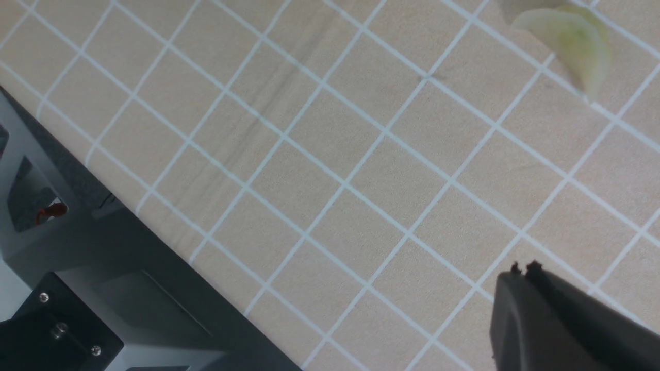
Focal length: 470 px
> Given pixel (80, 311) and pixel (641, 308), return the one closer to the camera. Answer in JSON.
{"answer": "pixel (641, 308)"}
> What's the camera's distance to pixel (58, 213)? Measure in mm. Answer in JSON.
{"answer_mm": 563}
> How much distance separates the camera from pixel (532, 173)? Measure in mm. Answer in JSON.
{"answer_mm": 267}
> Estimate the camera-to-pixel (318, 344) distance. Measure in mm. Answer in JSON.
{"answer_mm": 289}
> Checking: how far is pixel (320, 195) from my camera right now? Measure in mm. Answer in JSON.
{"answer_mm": 289}
